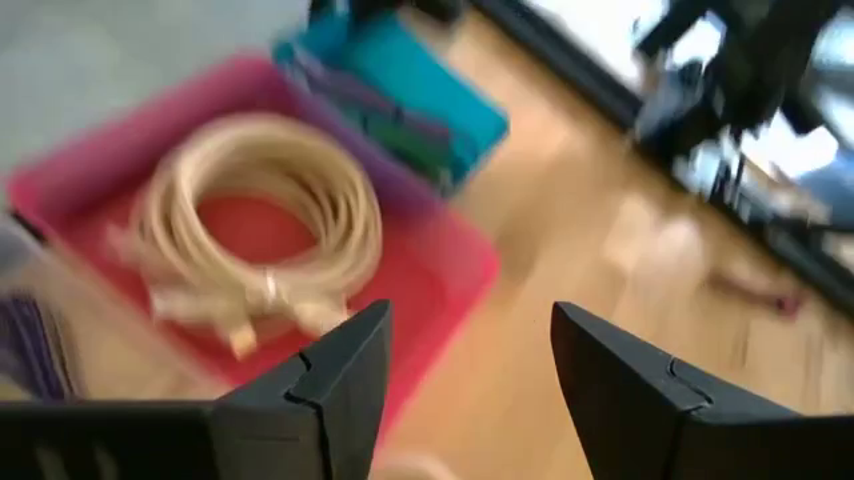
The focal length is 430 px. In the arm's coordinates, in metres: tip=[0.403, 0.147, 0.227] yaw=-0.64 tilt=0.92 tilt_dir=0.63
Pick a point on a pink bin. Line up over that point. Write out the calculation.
Pink bin: pixel (75, 188)
Going straight down, the gripper lands at: (327, 426)
Error right in the image ≈ -0.180 m
Error up in the image ≈ 0.128 m
Image right, in the arm's axes = (cos(yaw), sin(yaw)) = (cos(-0.64), sin(-0.64)) = (0.802, -0.597)
Image up, in the arm's axes = (-sin(yaw), cos(yaw)) = (0.597, 0.802)
Move = error right × image right + error up × image up = -0.180 × (0.802, -0.597) + 0.128 × (0.597, 0.802) = (-0.068, 0.210) m
Target = tip + move = (0.403, 0.147) + (-0.068, 0.210) = (0.335, 0.357) m
Length of the move = √((-0.068)² + 0.210²) = 0.221 m
Lined up before moving (within 0.02 m)? 0.221 ≥ 0.02, so no
